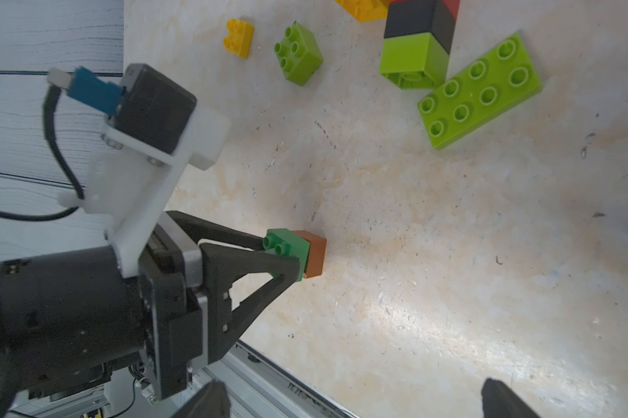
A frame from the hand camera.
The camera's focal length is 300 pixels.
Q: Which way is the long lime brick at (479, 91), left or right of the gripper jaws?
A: right
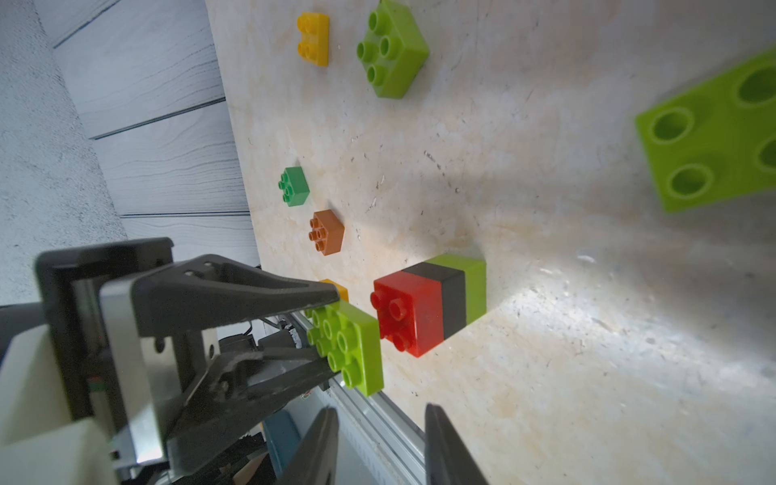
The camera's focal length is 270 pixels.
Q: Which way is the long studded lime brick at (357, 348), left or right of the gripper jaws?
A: left
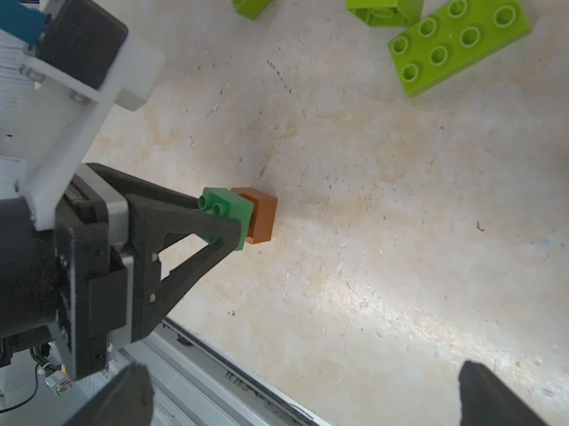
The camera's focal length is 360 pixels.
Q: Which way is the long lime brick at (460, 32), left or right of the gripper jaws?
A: right
